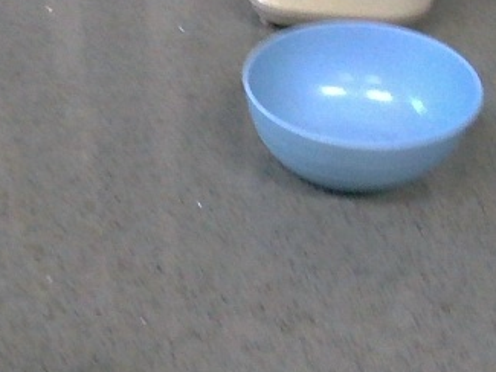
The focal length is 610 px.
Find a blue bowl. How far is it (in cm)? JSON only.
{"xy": [359, 104], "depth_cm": 41.0}
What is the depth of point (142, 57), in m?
0.503
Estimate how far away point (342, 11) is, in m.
0.473
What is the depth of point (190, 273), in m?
0.328
